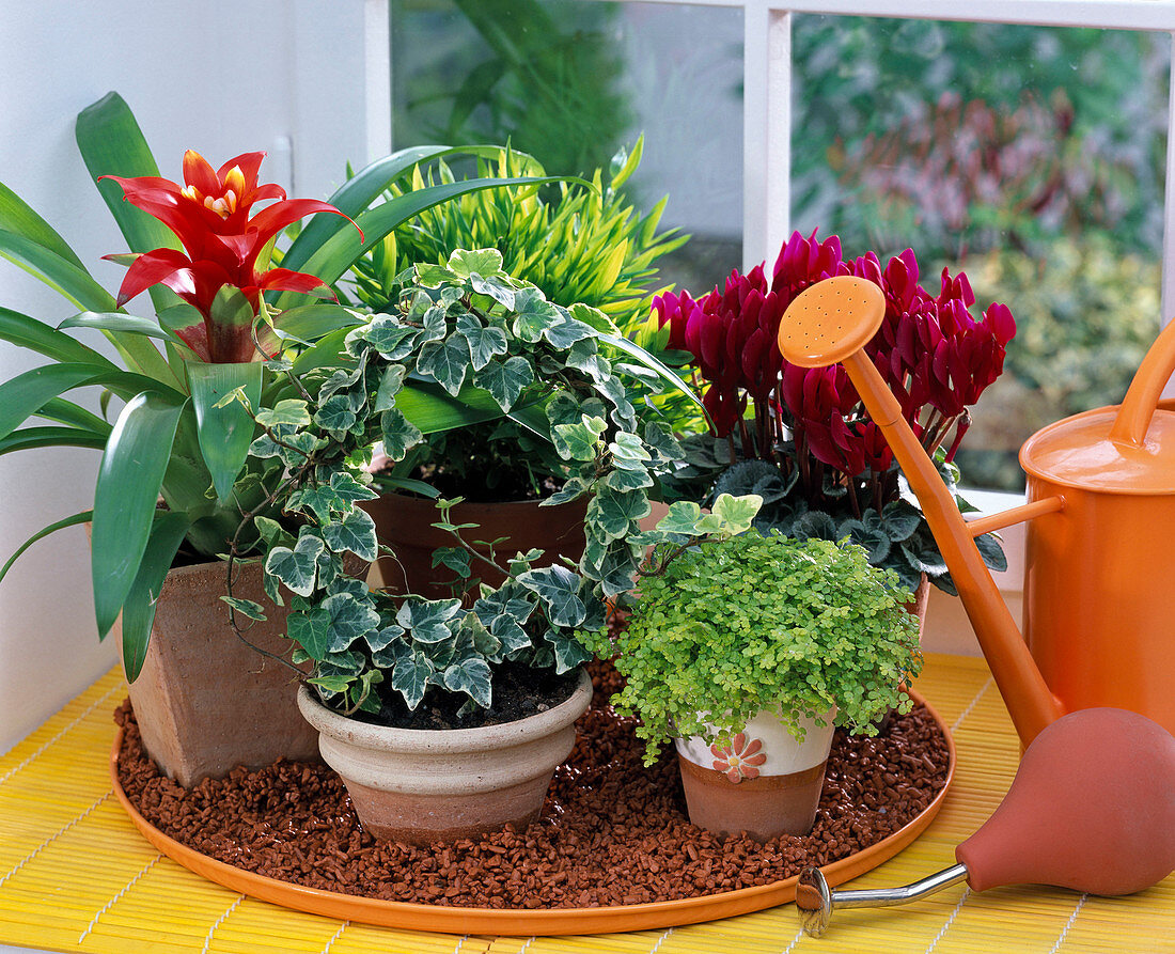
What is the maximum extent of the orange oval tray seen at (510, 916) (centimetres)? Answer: Roughly 36.4 centimetres
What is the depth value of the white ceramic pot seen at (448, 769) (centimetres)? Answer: Roughly 87.6 centimetres
